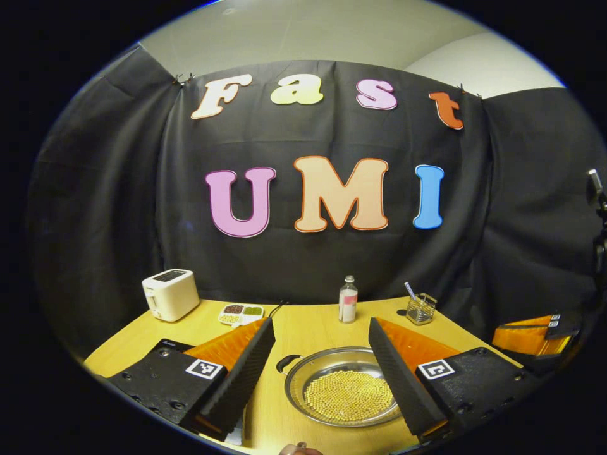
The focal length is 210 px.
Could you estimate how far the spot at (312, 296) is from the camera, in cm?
77 centimeters

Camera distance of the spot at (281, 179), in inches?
29 inches

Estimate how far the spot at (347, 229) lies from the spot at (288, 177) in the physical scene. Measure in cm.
31 centimeters

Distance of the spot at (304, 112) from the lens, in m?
0.70 meters

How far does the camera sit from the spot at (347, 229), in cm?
73 centimeters

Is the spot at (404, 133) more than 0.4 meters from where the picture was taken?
yes

